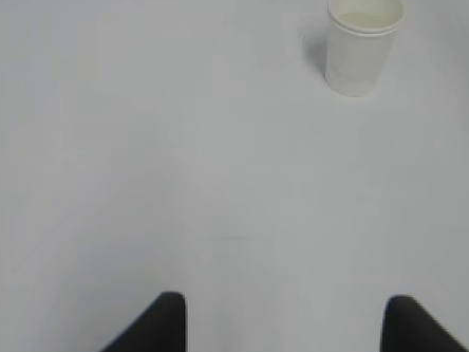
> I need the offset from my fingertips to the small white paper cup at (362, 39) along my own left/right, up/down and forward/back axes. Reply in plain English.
To get to the small white paper cup at (362, 39): 2.7in to the right, 1.0in up and 14.5in forward.
